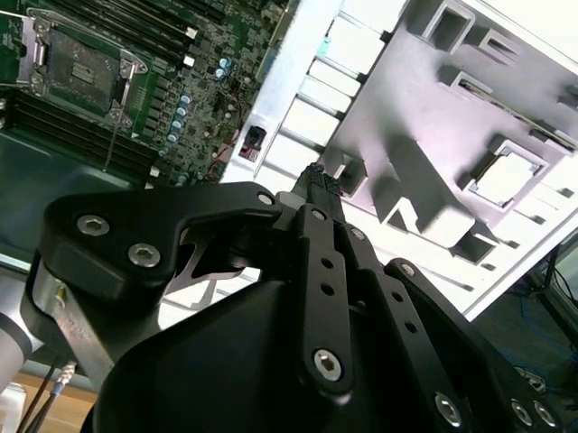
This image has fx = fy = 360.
1. Need depth of the spot at [54, 132] from the camera.
[1] 34.7 centimetres
[2] 67.2 centimetres
[1]
2. Next: the spot at [262, 196] or the spot at [92, 216], which is closer to the camera?
[1] the spot at [92, 216]
[2] the spot at [262, 196]
[1]
3. What is the depth value of the spot at [487, 408]?
[1] 5.5 centimetres
[2] 7.9 centimetres
[2]
4. Say how far the spot at [442, 369] is from the spot at [356, 118].
[1] 3.9 centimetres
[2] 7.8 centimetres
[3] 30.4 centimetres
[4] 15.4 centimetres
[3]
5. Is it more than 5 centimetres from the camera to the spot at [442, 369]?
[1] Yes
[2] No
[1]
6. Give me the range from the camera to the spot at [536, 289].
[1] 161.3 centimetres
[2] 110.9 centimetres
[2]
7. Give the depth of the spot at [356, 118] relative to the camera.
[1] 34.9 centimetres
[2] 53.6 centimetres
[1]
